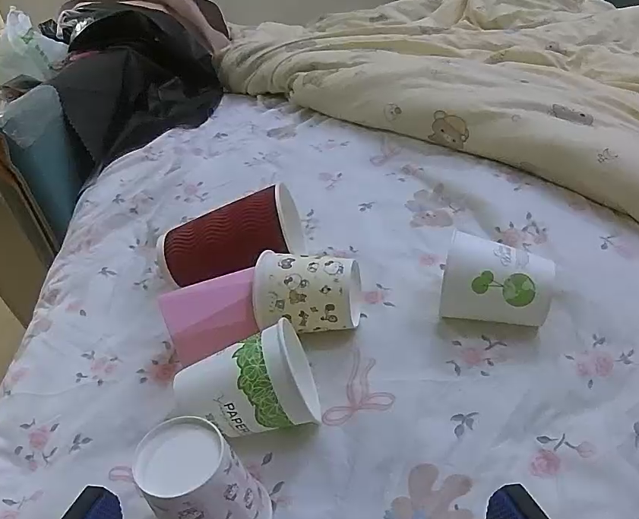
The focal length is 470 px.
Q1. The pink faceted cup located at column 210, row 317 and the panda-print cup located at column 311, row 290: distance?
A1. 0.078 metres

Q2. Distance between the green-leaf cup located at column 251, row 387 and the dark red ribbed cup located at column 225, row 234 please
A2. 0.176 metres

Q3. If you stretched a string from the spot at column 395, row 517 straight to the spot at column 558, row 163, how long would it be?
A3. 0.387 metres

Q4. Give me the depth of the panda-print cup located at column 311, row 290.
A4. 0.338 metres

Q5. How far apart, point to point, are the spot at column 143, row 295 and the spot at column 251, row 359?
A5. 0.235 metres

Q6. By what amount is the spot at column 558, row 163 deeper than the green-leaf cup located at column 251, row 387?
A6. 0.175 metres

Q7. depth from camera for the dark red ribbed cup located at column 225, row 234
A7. 0.407 metres

